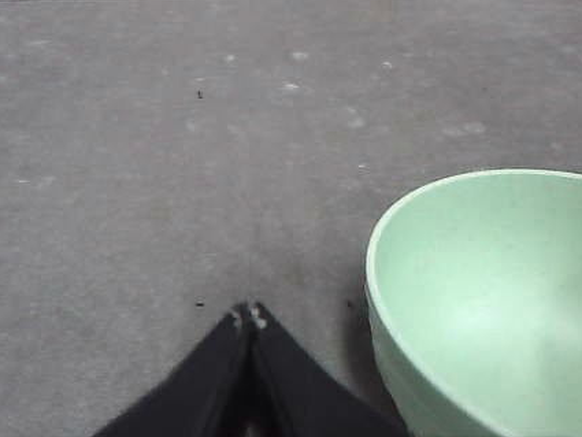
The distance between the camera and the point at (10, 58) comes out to 56.0 cm.
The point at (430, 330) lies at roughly 26.8 cm from the camera.
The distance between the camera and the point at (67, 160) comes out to 41.2 cm.
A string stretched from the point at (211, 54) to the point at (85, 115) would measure 15.9 cm.
